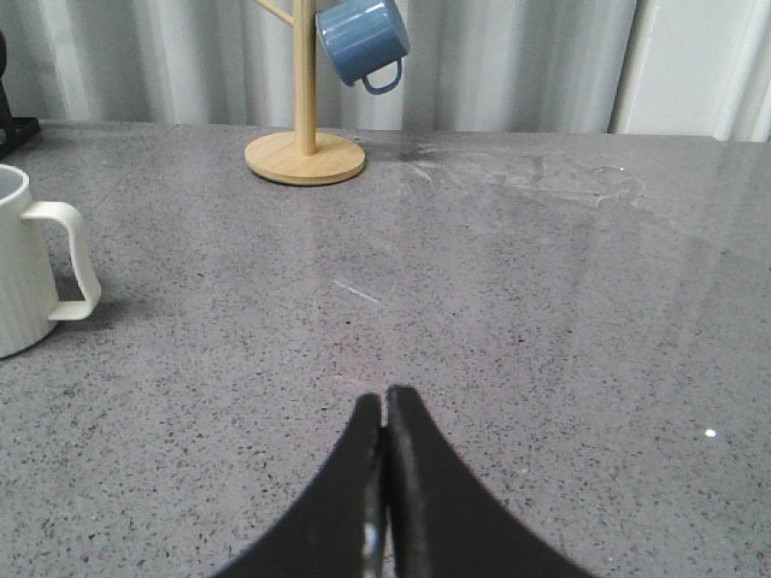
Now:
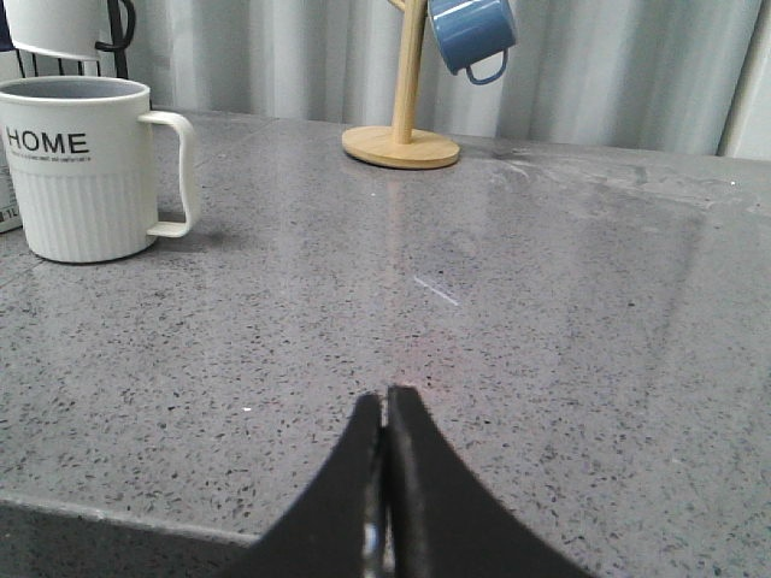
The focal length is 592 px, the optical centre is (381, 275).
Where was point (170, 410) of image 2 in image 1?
[91, 538]
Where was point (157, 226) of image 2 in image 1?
[57, 310]
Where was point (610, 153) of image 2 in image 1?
[510, 141]
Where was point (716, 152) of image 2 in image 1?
[608, 128]
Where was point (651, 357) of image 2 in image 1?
[535, 402]
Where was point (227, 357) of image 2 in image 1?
[142, 464]
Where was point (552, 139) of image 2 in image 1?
[456, 127]
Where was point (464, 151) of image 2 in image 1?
[371, 153]
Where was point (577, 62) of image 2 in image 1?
[474, 49]
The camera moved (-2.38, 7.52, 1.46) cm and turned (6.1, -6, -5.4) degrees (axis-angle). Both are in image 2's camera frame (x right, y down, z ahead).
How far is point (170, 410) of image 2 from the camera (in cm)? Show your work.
Same point in image 1: (91, 538)
Lens distortion: small
Corrected for the turn = (91, 538) rotated by (-6.1, 6, 5.4) degrees = (126, 576)
Parallax in y = 576 − 410 = 166 px
Pixels from centre = 576 − 275 = 301 px
Depth = (focal length × move down − pixels from centre × move ahead) / parallax = (592 × 7.52 − 301 × 1.46) / 166 = (4451.84 − 439.46) / 166 = 4012.38 / 166 = 24.2 cm
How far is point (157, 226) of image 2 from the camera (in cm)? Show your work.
Same point in image 1: (57, 310)
Lens distortion: small
Corrected for the turn = (57, 310) rotated by (-6.1, 6, 5.4) degrees = (126, 344)
Parallax in y = 344 − 226 = 118 px
Pixels from centre = 344 − 275 = 69 px
Depth = (focal length × move down − pixels from centre × move ahead) / parallax = (592 × 7.52 − 69 × 1.46) / 118 = (4451.84 − 100.74) / 118 = 4351.1 / 118 = 36.9 cm
